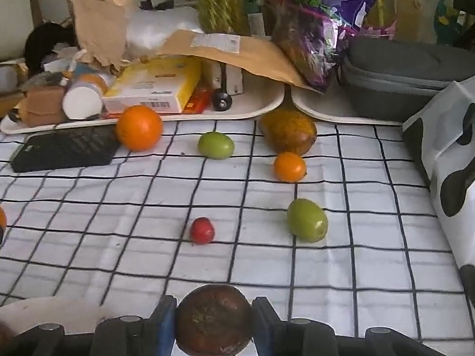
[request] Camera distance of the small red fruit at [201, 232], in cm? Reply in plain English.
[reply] The distance between the lens and the small red fruit at [201, 232] is 29.1 cm.
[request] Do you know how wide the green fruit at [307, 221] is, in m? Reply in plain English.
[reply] Side to side, the width of the green fruit at [307, 221] is about 0.035 m.
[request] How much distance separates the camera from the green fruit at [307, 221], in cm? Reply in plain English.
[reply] Along the camera's viewing axis, the green fruit at [307, 221] is 27.6 cm out.
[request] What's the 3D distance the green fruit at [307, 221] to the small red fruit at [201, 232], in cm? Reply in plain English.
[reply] The actual distance between the green fruit at [307, 221] and the small red fruit at [201, 232] is close to 8.4 cm.
